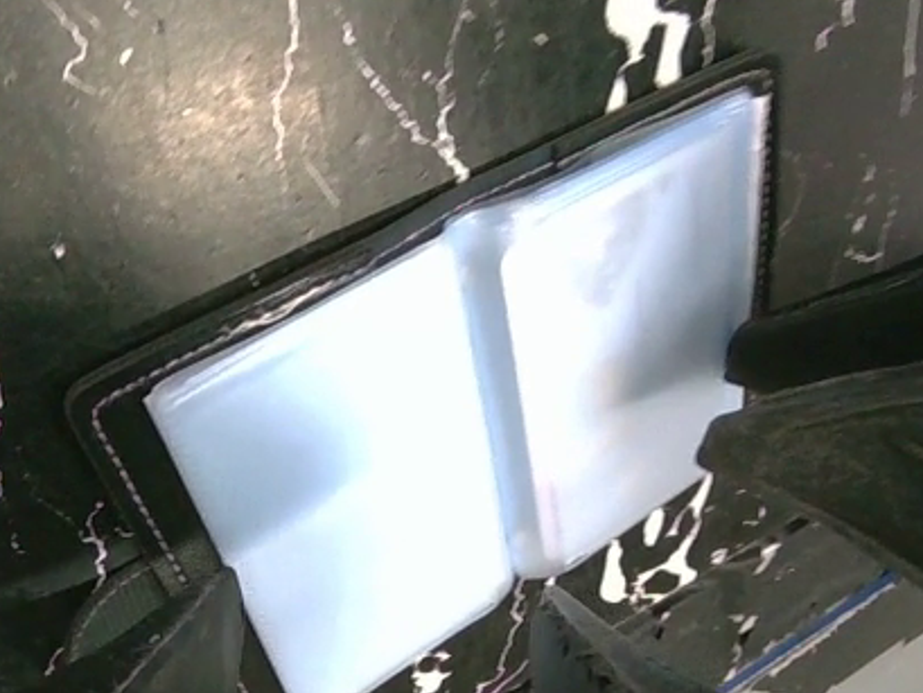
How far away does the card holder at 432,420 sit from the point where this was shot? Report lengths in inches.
Depth: 7.0 inches.
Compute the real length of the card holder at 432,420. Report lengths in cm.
Maybe 14.7 centimeters.
